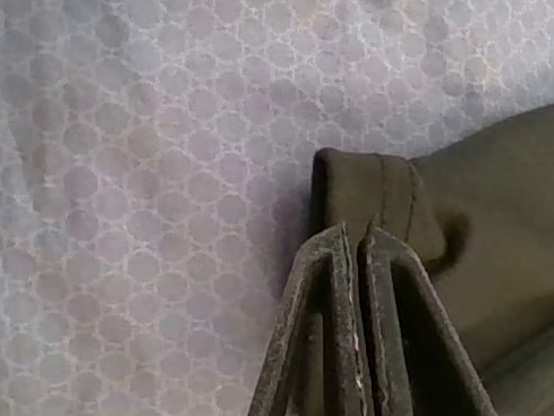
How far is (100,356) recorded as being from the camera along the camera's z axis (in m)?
0.16

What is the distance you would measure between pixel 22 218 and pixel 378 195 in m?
0.08

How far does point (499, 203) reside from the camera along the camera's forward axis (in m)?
0.19

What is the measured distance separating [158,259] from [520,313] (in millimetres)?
108

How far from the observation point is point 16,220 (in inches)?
6.06

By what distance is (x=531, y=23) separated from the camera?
0.21 metres

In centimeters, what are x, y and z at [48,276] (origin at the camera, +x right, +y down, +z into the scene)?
(-4.8, 1.5, 15.6)

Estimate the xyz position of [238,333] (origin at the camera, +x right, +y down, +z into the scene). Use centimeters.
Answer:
(-0.9, 3.0, 17.1)

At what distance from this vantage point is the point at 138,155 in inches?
6.29

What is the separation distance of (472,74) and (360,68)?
3.7cm

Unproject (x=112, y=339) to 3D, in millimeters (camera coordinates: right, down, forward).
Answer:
(-36, 29, 161)

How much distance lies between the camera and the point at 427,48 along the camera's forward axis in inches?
7.56

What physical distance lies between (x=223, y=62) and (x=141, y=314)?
5.8cm

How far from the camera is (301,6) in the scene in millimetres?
174

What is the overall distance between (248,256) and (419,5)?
0.08 meters

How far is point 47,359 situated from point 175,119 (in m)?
0.06

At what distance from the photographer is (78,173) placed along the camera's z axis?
15.6 centimetres

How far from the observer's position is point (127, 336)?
0.16 meters
